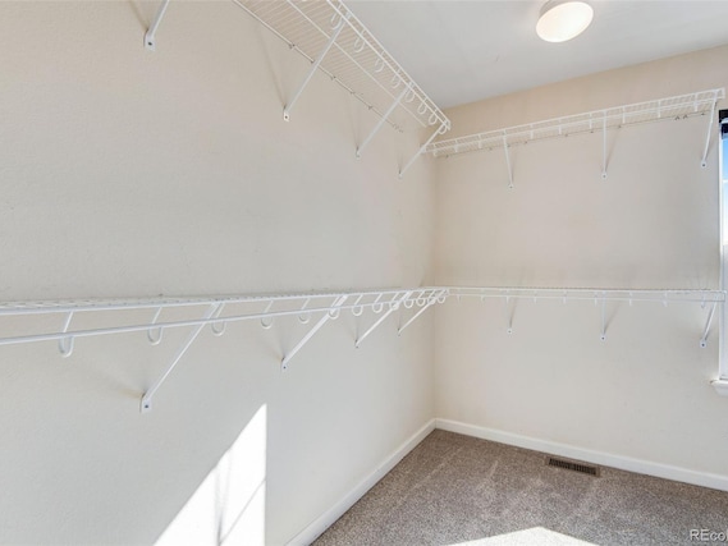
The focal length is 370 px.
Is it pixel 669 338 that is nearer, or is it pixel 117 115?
pixel 117 115

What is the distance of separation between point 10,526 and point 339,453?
1213mm

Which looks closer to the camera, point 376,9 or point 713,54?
point 376,9

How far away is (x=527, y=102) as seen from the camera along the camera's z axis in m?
2.45

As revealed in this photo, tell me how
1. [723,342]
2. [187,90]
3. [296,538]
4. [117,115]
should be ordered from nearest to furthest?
[117,115]
[187,90]
[296,538]
[723,342]

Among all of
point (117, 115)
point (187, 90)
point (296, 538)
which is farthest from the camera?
point (296, 538)

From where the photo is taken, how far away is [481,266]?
260 centimetres

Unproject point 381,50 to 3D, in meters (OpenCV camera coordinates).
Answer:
(0.07, -0.87, 1.43)

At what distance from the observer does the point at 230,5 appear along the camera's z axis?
4.02 feet

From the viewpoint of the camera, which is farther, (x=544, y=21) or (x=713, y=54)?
(x=713, y=54)

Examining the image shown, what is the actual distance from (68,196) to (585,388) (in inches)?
105

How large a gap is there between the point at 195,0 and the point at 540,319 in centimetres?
240

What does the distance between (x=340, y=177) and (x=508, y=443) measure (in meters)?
2.07

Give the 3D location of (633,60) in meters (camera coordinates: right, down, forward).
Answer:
(1.56, -1.23, 2.12)

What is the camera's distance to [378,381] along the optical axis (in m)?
2.05

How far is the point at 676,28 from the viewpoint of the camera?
1.83 meters

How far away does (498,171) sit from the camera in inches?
100

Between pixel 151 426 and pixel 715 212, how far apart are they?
109 inches

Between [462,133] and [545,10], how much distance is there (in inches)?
43.7

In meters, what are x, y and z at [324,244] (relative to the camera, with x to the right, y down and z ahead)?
(-0.18, -0.13, 1.64)

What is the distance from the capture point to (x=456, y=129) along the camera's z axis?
8.89ft

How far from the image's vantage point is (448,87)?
2.40m

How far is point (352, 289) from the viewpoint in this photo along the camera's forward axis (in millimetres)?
1803
